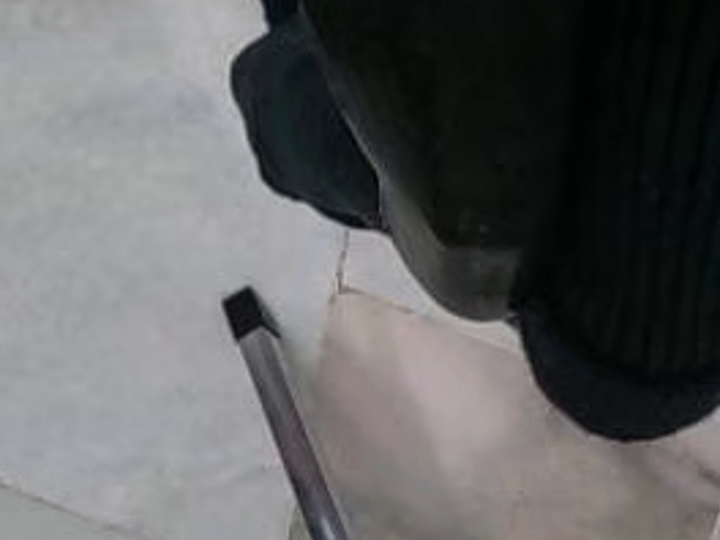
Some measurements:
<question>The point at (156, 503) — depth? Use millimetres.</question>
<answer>752 mm</answer>
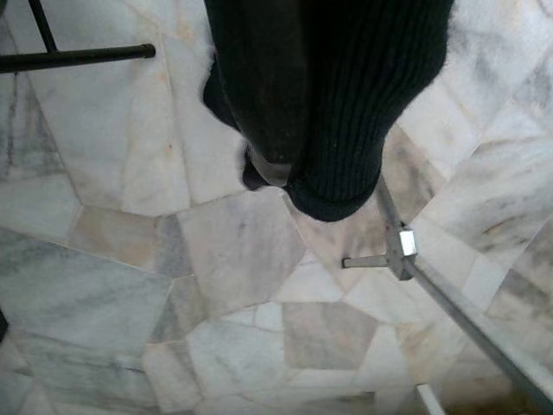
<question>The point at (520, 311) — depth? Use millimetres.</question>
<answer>1018 mm</answer>
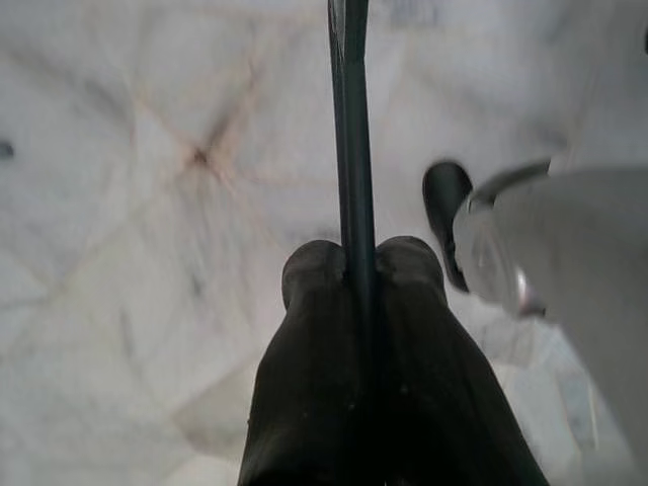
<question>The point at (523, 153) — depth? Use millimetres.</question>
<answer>578 mm</answer>
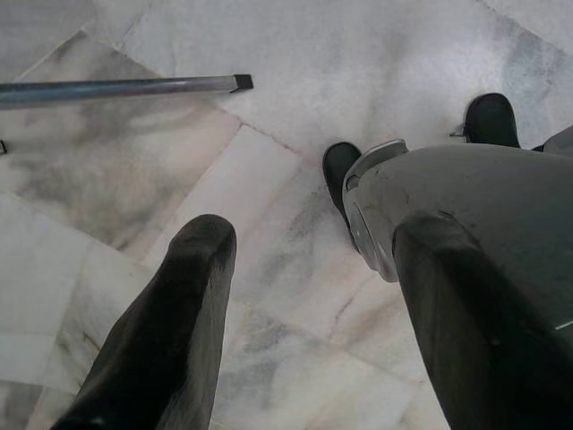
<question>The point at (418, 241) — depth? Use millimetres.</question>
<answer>84 mm</answer>
